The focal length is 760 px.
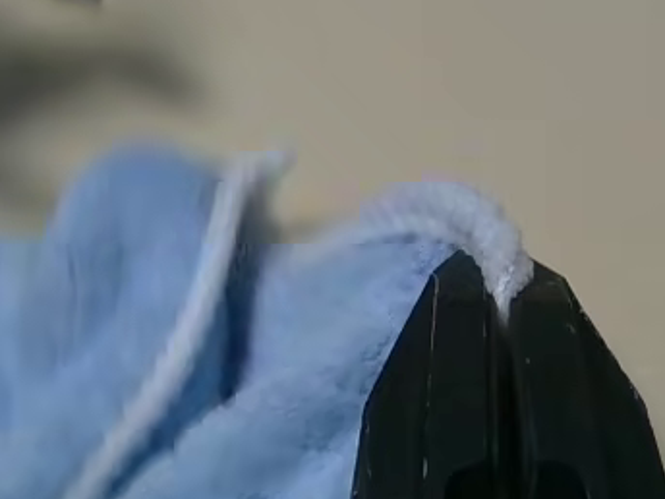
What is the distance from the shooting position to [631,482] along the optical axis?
7.4cm

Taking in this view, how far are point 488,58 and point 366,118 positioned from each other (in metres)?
0.059

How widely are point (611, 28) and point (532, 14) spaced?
0.035m

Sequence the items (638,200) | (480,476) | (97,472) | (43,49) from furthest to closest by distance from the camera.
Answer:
1. (43,49)
2. (638,200)
3. (97,472)
4. (480,476)

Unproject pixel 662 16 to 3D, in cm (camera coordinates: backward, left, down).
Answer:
(-30.8, -14.1, -9.9)

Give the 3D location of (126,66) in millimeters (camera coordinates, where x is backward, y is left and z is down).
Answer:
(-339, 89, -80)

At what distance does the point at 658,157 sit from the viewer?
256mm

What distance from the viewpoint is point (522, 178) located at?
0.260m

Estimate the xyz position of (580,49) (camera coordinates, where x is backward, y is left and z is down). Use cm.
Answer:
(-30.1, -10.2, -8.2)

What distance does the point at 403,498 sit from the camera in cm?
7.6

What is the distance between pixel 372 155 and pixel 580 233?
81 millimetres

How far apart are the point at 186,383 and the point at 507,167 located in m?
0.133

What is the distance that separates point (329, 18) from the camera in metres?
0.340

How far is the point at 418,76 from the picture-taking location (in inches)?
11.98

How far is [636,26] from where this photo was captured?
1.002 ft

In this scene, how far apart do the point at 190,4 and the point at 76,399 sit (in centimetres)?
23.7

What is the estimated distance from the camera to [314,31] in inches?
13.17

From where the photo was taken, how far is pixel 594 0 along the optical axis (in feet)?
1.052

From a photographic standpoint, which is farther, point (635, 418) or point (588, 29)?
point (588, 29)

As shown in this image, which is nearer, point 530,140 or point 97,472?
point 97,472

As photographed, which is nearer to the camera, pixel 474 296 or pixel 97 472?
pixel 474 296

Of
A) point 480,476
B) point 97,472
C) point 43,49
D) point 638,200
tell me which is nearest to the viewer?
point 480,476

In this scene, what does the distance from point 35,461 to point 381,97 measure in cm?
18.4
